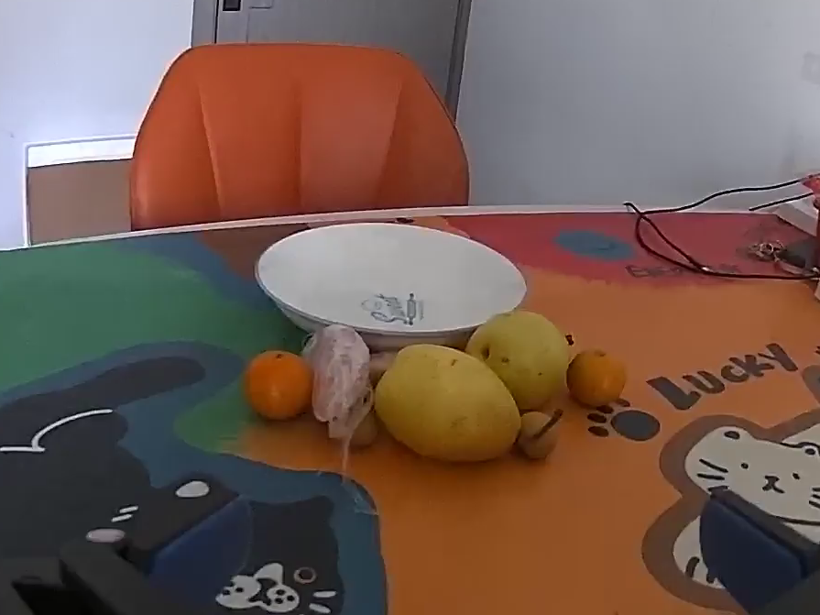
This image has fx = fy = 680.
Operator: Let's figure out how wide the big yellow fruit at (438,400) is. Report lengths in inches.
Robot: Approx. 3.1 in.
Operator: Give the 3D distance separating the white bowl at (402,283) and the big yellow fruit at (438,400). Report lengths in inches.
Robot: Approx. 8.9 in.
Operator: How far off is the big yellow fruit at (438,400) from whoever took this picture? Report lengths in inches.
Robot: Approx. 13.8 in.
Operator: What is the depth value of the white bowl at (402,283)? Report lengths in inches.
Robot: Approx. 22.0 in.
